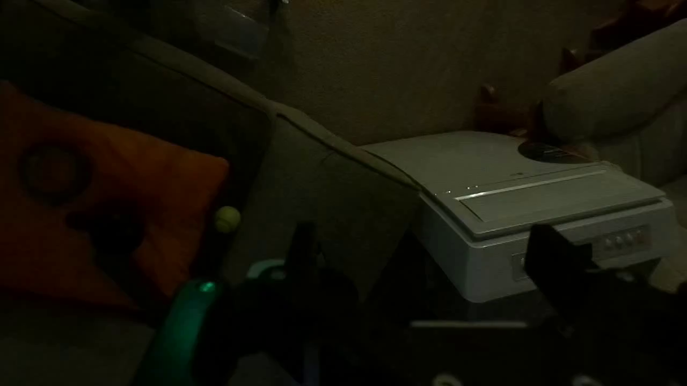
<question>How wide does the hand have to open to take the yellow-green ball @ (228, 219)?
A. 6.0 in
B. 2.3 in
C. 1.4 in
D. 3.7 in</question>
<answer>B.</answer>
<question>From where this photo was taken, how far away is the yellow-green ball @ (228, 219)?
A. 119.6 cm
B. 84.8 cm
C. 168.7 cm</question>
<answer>B.</answer>
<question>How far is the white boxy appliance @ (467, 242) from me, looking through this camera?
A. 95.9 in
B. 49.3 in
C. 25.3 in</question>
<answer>C.</answer>
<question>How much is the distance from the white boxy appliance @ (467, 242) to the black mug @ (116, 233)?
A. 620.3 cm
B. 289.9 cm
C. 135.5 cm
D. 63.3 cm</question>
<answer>D.</answer>
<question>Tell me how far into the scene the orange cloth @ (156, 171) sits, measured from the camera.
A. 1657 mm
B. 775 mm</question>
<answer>B.</answer>
